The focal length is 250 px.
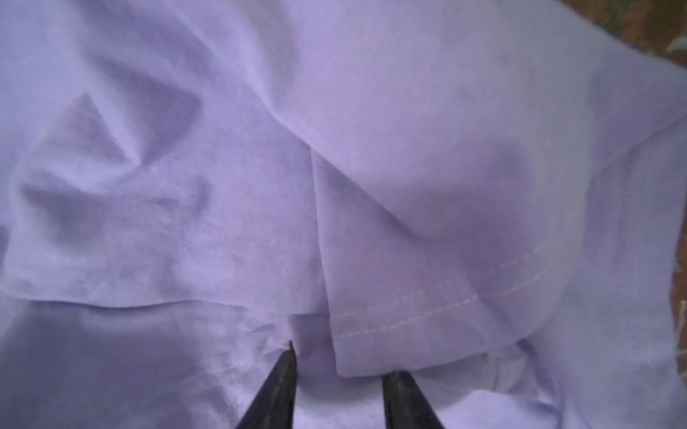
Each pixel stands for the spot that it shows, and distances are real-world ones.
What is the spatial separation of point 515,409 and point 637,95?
12.2 cm

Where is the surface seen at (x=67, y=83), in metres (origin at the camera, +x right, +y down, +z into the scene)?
(-0.088, -0.039, 0.079)

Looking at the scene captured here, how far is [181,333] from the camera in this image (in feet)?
0.332

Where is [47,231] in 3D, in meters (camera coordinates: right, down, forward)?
(-0.095, 0.005, 0.078)

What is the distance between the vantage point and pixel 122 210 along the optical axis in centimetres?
8.5

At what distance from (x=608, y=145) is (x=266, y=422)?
0.141 meters

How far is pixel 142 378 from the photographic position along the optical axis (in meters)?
0.097

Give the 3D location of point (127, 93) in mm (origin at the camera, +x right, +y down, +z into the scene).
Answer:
(-68, -36, 78)

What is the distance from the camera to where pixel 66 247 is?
80 millimetres

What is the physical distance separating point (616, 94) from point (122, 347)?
0.666ft

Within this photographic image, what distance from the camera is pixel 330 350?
9.8cm

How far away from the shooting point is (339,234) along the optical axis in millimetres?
92

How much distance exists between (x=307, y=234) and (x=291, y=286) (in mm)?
20

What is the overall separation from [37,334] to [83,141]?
0.067 metres

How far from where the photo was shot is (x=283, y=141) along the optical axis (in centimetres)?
8.9

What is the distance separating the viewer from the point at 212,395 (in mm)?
102

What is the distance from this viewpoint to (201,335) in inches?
4.01

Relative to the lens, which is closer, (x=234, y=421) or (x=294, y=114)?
(x=294, y=114)

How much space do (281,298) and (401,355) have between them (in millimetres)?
47
